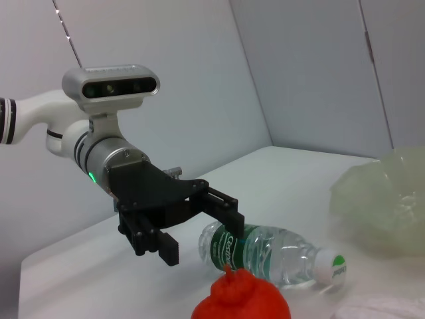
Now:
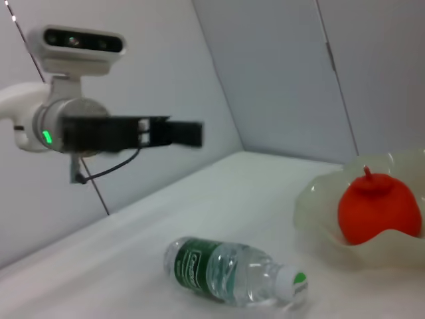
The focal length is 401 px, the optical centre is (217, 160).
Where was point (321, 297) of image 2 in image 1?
[359, 282]
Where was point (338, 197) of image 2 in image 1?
[374, 187]
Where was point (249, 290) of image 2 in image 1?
[284, 273]
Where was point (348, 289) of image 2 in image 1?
[386, 275]
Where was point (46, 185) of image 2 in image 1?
[80, 173]
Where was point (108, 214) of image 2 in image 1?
hidden
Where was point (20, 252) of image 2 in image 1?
[54, 236]
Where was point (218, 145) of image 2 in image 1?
[247, 139]
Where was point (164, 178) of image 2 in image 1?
[193, 170]
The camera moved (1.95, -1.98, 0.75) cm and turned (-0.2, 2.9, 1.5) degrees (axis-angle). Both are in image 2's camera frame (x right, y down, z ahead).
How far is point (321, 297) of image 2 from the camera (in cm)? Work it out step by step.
In image 1: (359, 282)
Lens distortion: small
Without the rotation = (359, 282) rotated by (0.2, -2.9, -1.5) degrees = (339, 275)
Disparity in y = 275 - 297 = -22 px
Pixels from centre = 275 - 160 = 115 px
Depth = (focal length × move down - pixels from centre × move ahead) / disparity = (401 × (-1.98) - 115 × 0.75) / (-22) = (-793.98 - 86.25) / (-22) = -880.23 / (-22) = 40.0 cm
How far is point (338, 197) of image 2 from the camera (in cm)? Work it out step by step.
In image 1: (374, 187)
Lens distortion: small
Without the rotation = (374, 187) rotated by (0.2, -2.9, -1.5) degrees = (352, 181)
Disparity in y = 181 - 197 = -16 px
Pixels from centre = 181 - 160 = 21 px
Depth = (focal length × move down - pixels from centre × move ahead) / disparity = (401 × (-1.98) - 21 × 0.75) / (-16) = (-793.98 - 15.75) / (-16) = -809.73 / (-16) = 50.6 cm
